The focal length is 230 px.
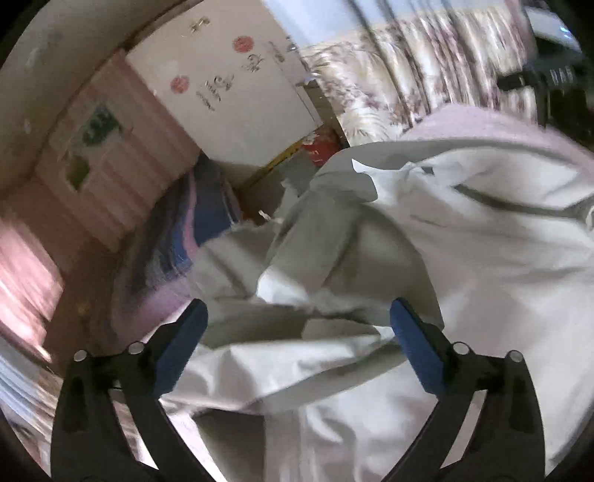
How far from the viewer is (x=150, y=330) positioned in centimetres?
124.0

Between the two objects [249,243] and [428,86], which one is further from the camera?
[428,86]

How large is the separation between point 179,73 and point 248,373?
2517mm

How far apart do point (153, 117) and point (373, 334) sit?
309.7cm

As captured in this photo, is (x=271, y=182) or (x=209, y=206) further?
(x=271, y=182)

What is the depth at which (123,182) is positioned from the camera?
2.336 metres

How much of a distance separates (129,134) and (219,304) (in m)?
3.038

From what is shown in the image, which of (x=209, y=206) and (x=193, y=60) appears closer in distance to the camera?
(x=209, y=206)

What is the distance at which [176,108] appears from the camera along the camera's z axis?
5.871 feet

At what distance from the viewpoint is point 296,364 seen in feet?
0.530

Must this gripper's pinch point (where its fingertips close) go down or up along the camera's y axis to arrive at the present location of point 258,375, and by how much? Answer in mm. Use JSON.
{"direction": "down", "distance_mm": 79}

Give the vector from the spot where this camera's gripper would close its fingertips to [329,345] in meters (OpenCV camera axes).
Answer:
(0.024, 0.047, 0.030)

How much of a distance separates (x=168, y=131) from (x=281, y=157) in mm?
1487

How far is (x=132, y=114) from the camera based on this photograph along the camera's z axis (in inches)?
77.64

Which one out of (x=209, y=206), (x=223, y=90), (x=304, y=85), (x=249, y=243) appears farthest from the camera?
(x=223, y=90)

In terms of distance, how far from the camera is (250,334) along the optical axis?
21.4 cm

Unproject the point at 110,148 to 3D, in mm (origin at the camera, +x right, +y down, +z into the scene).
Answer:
(-2393, -1142, 2038)

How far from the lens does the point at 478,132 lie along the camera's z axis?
0.962ft

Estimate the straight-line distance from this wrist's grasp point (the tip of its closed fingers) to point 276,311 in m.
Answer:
0.112

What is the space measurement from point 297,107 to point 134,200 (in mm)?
2414

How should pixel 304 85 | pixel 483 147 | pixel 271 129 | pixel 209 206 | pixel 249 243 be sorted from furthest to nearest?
pixel 271 129
pixel 304 85
pixel 209 206
pixel 249 243
pixel 483 147

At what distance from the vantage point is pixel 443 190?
9.26 inches

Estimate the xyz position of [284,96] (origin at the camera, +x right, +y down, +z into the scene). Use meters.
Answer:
(-0.142, -1.509, 2.123)

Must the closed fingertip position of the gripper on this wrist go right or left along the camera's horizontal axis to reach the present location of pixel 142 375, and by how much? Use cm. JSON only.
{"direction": "left", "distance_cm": 4.9}

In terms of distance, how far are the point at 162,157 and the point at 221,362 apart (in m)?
3.032

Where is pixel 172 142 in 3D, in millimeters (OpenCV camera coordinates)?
(-1569, -1195, 2398)

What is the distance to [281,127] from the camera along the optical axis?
2297 mm
